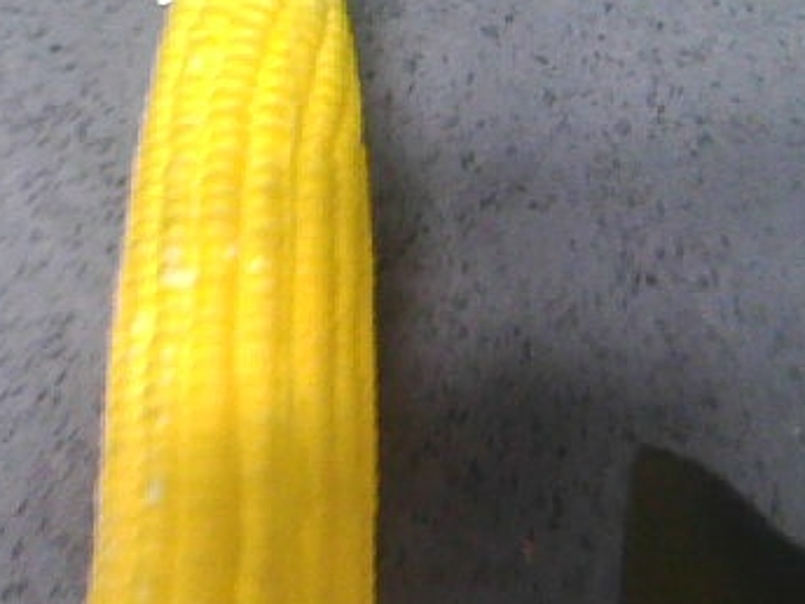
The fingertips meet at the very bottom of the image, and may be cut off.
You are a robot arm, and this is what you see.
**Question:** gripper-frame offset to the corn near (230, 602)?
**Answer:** 0.6 centimeters to the left, 4.6 centimeters down, 5.8 centimeters forward.

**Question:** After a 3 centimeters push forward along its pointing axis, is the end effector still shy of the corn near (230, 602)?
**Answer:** Yep.

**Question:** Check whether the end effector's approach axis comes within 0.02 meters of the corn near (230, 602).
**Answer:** Nope.

